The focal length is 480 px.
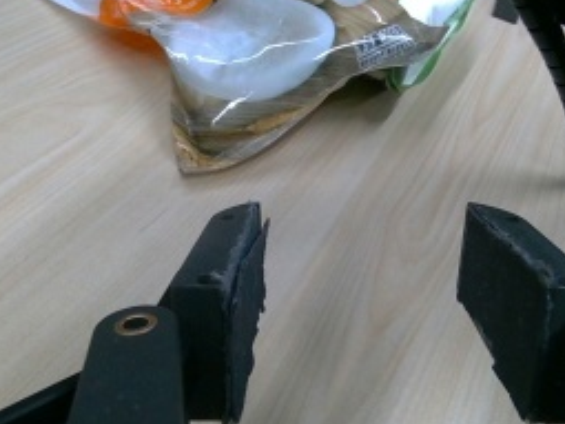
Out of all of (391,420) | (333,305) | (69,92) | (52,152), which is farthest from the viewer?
(69,92)

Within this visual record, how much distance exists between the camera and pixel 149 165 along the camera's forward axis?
225mm

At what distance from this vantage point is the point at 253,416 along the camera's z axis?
158 mm

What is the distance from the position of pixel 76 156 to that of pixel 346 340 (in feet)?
0.470

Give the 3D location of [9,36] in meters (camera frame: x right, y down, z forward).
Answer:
(-0.148, -0.095, 0.273)

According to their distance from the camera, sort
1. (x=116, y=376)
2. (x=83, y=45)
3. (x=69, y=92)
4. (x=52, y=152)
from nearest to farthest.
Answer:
(x=116, y=376), (x=52, y=152), (x=69, y=92), (x=83, y=45)

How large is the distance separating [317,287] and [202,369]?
0.121m

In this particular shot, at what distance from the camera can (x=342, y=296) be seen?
7.54 inches

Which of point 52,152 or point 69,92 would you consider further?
point 69,92

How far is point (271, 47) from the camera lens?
0.235 metres

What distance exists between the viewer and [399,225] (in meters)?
0.220

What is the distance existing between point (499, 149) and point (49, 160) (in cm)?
23.2

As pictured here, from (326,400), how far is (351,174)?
11.3cm

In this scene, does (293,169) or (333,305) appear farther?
(293,169)

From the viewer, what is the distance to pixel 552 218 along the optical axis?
236 mm

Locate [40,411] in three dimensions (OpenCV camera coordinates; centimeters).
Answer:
(-3.1, 2.6, 6.4)

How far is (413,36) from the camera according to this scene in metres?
0.246

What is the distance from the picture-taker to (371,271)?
0.201 metres

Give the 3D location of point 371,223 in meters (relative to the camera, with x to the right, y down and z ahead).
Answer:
(0.041, 0.005, 0.219)

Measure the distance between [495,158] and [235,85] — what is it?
148mm

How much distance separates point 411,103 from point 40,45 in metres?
0.210

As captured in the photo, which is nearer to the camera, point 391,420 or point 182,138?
point 391,420

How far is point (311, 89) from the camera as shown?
0.763 ft
